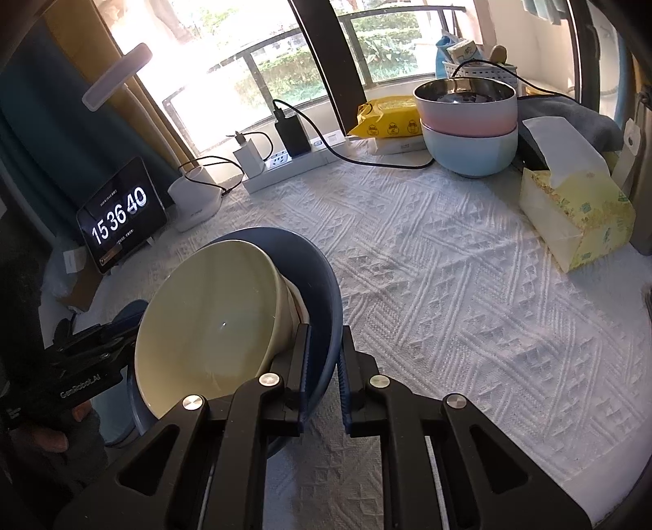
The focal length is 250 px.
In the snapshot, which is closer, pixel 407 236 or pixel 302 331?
pixel 302 331

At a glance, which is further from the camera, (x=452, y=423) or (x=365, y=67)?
(x=365, y=67)

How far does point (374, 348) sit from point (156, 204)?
1.608 feet

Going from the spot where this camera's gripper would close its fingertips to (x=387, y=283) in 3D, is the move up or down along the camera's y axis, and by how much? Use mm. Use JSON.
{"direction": "up", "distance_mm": 22}

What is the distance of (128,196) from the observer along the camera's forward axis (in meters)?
0.404

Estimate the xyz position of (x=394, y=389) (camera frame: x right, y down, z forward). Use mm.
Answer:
(24, 41, 74)

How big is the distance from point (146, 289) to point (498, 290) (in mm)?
469

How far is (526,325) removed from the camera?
5.26 inches

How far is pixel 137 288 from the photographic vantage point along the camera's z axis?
355 mm

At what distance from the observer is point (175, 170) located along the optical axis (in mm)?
437

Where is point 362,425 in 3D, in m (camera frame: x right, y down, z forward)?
(0.012, 0.049, 0.065)

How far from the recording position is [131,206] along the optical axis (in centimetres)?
41.1

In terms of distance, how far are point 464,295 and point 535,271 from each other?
71 millimetres

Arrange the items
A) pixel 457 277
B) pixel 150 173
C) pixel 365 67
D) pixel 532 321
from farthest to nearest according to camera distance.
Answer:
pixel 365 67 → pixel 150 173 → pixel 457 277 → pixel 532 321

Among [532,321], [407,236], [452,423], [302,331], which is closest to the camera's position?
[452,423]

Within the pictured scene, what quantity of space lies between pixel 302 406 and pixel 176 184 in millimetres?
490

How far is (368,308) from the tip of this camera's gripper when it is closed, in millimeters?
78

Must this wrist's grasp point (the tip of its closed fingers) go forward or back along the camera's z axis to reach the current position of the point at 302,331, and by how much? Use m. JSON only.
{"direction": "back", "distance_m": 0.020}

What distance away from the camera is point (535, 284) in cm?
14.7

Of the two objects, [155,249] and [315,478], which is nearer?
[315,478]

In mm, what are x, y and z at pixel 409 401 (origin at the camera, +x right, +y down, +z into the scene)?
(27, 42, 67)

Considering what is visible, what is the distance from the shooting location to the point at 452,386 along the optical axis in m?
0.135

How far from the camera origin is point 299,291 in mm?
148

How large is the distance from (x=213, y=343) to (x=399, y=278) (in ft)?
0.508

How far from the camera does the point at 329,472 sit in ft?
0.411

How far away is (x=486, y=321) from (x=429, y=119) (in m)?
0.198

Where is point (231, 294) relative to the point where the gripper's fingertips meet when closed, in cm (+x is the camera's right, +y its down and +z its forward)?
(-6.1, -1.8, 2.7)
